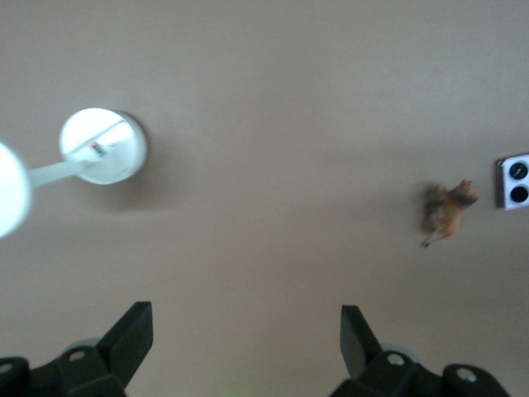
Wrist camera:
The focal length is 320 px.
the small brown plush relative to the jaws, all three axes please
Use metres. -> Looks like 0.30 m right, 0.04 m up and 0.33 m forward.
